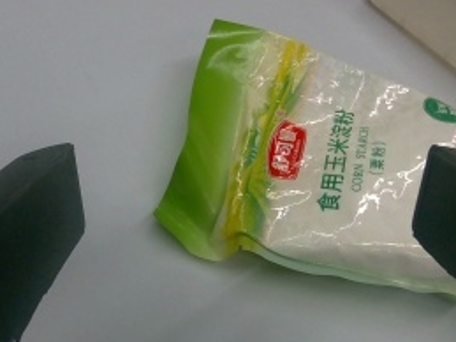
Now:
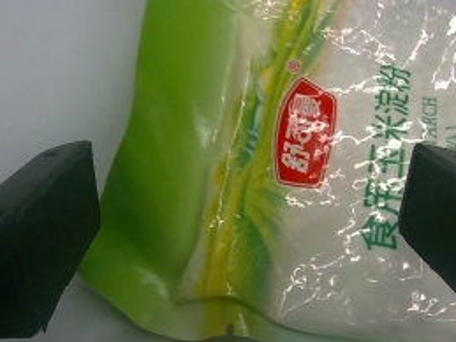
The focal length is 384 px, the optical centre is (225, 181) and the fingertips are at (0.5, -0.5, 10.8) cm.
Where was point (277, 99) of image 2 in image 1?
[269, 131]
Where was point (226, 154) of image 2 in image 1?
[239, 160]
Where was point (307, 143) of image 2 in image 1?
[287, 155]
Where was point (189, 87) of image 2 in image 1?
[217, 125]
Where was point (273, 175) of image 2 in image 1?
[266, 172]
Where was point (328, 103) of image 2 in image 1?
[301, 133]
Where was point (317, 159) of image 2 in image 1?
[293, 163]
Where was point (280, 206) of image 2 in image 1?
[269, 188]
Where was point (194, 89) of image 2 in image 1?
[220, 126]
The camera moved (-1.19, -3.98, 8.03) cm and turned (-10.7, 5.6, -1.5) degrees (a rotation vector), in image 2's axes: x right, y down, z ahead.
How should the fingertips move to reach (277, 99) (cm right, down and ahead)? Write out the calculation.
Match in image 1: (269, 131)
Lens distortion: small
Without the rotation = (269, 131) rotated by (10.7, -5.6, 1.5) degrees = (235, 57)
Disparity in x = 235 − 277 = -42 px
Pixels from centre = 235 − 225 = 10 px
Depth = (focal length × move right − pixels from centre × move ahead) ÷ disparity = (384 × (-1.19) − 10 × 8.03) ÷ (-42) = (-456.96 − 80.3) ÷ (-42) = -537.26 ÷ (-42) = 12.8 cm
Right of the camera = (x − centre x) × depth ÷ focal length = (277 − 225) × 12.8 ÷ 384 = 1.7 cm
Down from the camera = (y − centre y) × depth ÷ focal length = (99 − 181) × 12.8 ÷ 384 = -2.7 cm
Offset = (right, down, depth) − fingertips = (1.7, -2.7, 12.8) − (0.5, -0.5, 10.8) = (1.2, -2.2, 2.0) cm
If I closed now, would that point be between the fingertips? no
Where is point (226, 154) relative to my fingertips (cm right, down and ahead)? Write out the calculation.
Match in image 1: (239, 160)
Lens distortion: small
Without the rotation = (239, 160) rotated by (10.7, -5.6, 1.5) degrees = (203, 86)
Disparity in y = 86 − 154 = -68 px
Pixels from centre = 86 − 181 = -95 px
Depth = (focal length × move down − pixels from centre × move ahead) ÷ disparity = (384 × (-3.98) − (-95) × 8.03) ÷ (-68) = (-1528.32 − (-762.85)) ÷ (-68) = -765.47 ÷ (-68) = 11.3 cm
Right of the camera = (x − centre x) × depth ÷ focal length = (226 − 225) × 11.3 ÷ 384 = 0.0 cm
Down from the camera = (y − centre y) × depth ÷ focal length = (154 − 181) × 11.3 ÷ 384 = -0.8 cm
Offset = (right, down, depth) − fingertips = (0.0, -0.8, 11.3) − (0.5, -0.5, 10.8) = (-0.5, -0.3, 0.5) cm
If I closed now, would that point be between the fingertips? maybe
